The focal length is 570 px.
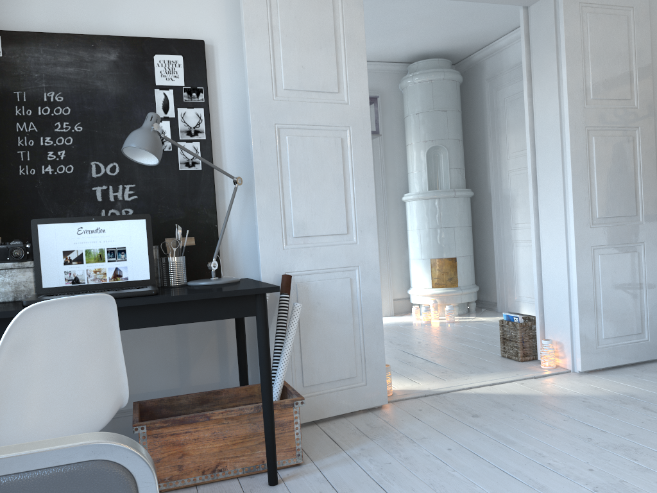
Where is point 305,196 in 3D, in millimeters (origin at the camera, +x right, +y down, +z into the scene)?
(-112, -297, 2808)

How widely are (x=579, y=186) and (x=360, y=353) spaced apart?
1.68 m

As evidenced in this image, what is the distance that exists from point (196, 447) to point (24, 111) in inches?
63.8

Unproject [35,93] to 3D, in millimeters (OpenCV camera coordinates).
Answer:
(-1284, -717, 2494)

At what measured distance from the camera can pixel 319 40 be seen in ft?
9.33

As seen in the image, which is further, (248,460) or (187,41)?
(187,41)

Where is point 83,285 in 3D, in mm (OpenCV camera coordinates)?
(-972, 115, 2260)

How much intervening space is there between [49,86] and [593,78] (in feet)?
9.81

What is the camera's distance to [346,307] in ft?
9.56

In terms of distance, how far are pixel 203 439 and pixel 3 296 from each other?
0.94 m

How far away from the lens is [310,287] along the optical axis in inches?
111

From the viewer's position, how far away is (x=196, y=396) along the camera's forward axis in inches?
97.8

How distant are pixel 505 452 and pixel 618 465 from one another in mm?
413

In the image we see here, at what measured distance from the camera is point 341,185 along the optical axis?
2901 mm

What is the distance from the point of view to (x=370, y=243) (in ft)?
9.78

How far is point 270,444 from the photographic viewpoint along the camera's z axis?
2152 millimetres

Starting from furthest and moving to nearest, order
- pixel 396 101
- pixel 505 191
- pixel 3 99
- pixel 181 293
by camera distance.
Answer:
pixel 396 101 > pixel 505 191 > pixel 3 99 > pixel 181 293

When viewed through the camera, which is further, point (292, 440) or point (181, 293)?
point (292, 440)

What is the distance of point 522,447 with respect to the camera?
7.79ft

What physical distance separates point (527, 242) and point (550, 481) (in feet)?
12.8

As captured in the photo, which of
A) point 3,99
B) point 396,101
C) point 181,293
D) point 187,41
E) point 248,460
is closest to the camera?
point 181,293

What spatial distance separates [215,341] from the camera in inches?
111

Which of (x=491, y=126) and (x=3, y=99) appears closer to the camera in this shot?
(x=3, y=99)
